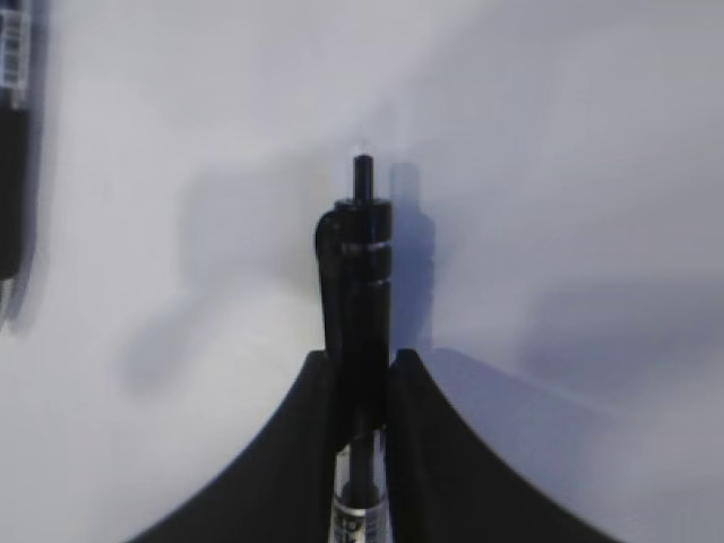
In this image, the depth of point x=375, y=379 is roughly 4.4 inches.
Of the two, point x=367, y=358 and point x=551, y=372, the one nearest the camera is point x=367, y=358.
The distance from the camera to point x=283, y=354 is 5.3 inches.
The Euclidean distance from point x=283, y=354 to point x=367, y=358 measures 1.3 inches.
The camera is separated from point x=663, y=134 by 4.6 inches.
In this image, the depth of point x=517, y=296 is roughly 5.0 inches.
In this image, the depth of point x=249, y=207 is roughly 5.0 inches.
